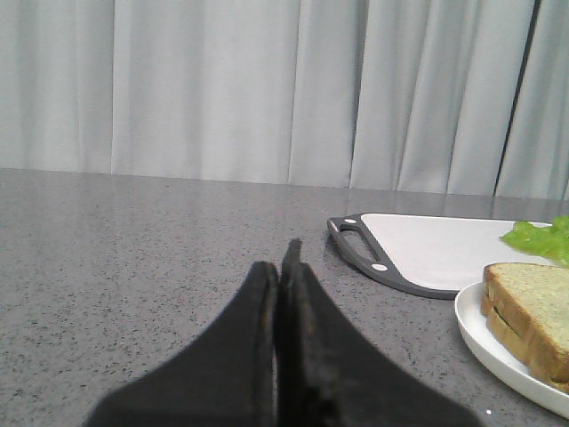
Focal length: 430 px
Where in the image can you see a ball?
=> Not in this picture
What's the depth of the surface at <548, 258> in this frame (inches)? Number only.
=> 19.8
